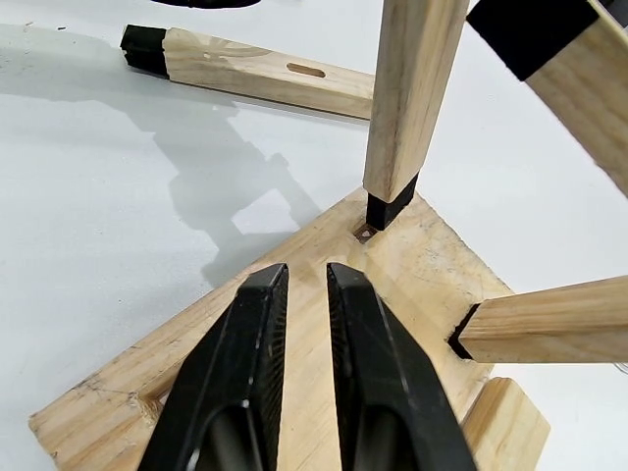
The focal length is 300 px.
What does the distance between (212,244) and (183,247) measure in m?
0.02

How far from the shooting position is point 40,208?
0.554 ft

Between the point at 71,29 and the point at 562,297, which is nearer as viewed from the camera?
the point at 562,297

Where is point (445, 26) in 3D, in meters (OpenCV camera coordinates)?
(0.048, -0.080, 0.104)

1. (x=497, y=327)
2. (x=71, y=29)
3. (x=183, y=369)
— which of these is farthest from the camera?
(x=71, y=29)

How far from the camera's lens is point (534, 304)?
154 mm

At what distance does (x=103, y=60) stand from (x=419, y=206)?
10.04 inches

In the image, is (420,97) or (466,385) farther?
(466,385)

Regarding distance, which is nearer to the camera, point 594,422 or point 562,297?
point 562,297

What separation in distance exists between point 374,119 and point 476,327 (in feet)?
0.42

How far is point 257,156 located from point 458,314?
0.581 ft

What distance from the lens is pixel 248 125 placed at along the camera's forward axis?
0.765 feet

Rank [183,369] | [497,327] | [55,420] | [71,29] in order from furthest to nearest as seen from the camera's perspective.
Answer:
[71,29], [497,327], [55,420], [183,369]

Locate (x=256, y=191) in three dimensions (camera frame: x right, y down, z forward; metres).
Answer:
(-0.038, -0.045, 0.212)

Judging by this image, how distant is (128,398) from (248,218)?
0.12 meters

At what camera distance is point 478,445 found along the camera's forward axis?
163 mm

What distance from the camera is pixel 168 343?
0.449ft

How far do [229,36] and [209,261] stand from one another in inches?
8.45

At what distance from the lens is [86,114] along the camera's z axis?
199 mm

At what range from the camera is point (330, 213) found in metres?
0.19

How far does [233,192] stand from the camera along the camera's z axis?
0.21m

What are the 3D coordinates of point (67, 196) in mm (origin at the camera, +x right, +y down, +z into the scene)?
(-142, -34, 175)

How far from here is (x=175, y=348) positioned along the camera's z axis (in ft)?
0.45
